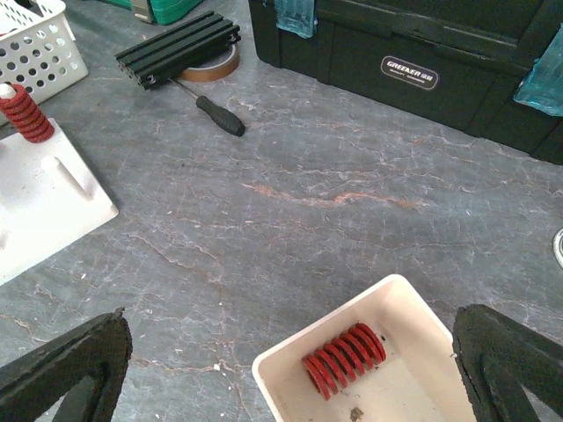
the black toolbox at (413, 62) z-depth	33.7 cm.
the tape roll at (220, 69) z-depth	42.3 cm.
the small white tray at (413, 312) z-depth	21.1 cm.
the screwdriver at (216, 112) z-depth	38.0 cm.
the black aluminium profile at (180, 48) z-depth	41.1 cm.
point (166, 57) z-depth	40.3 cm.
